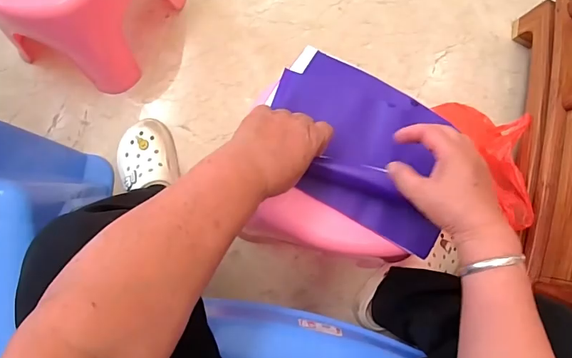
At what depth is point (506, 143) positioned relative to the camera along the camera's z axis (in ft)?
2.457

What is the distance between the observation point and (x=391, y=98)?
56.3 centimetres

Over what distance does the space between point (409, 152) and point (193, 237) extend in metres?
0.331

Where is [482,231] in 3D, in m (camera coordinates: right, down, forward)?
(0.182, 0.044, 0.375)

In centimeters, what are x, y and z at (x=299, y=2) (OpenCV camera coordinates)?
(2.1, -38.6, 90.1)

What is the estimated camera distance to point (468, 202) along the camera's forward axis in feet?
1.263

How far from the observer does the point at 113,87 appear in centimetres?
87.2

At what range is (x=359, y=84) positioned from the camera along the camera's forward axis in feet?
1.862

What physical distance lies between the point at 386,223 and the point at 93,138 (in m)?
0.676

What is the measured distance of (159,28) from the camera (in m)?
0.916

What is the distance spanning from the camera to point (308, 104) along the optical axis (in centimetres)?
56.4

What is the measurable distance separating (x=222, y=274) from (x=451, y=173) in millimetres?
553

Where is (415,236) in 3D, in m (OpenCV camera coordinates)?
(0.167, 0.072, 0.545)

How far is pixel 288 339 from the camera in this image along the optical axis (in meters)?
0.488

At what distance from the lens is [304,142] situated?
17.44 inches
